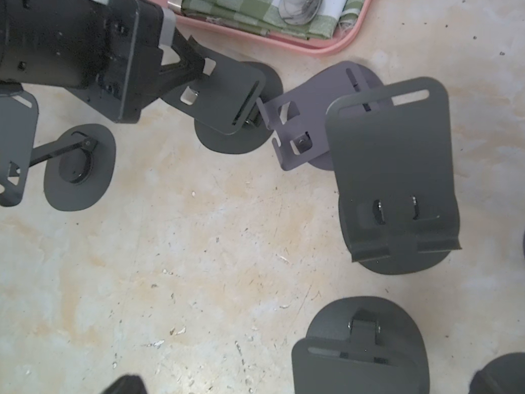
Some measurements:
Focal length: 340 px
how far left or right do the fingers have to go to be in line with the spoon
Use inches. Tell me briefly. 0.4 inches to the left, approximately.
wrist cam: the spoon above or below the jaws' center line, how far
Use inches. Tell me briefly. Roughly 3.6 inches up.
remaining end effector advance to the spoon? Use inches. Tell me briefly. Around 9.8 inches to go.
